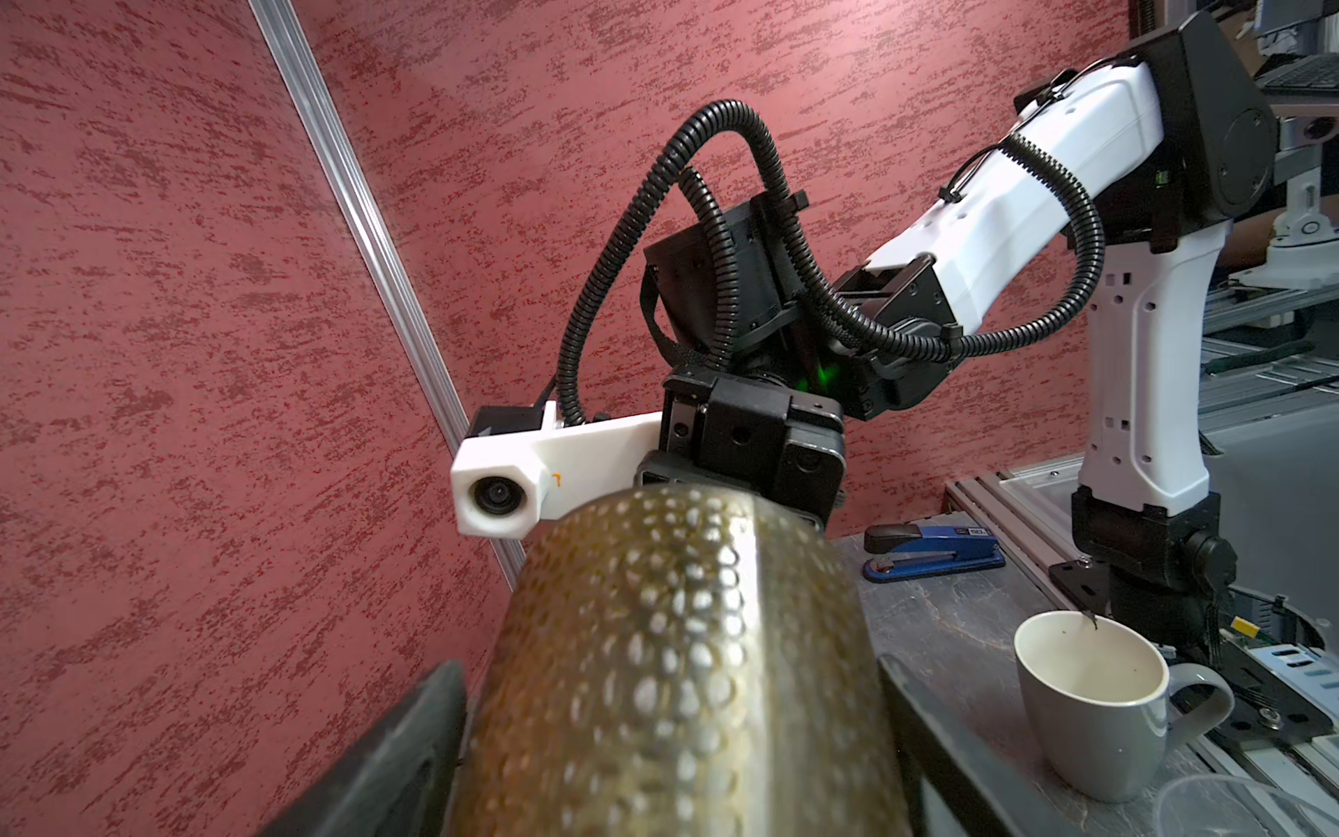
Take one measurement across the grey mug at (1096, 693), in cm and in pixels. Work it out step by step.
True size ~ 10.1 cm
Edge pixels: (1040, 742), (1154, 645)
Size in pixels = sqrt((1154 - 1040)**2 + (742 - 645)**2) = 150 px
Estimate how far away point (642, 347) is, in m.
0.721
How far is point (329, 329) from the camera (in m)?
0.594
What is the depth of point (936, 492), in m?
0.744
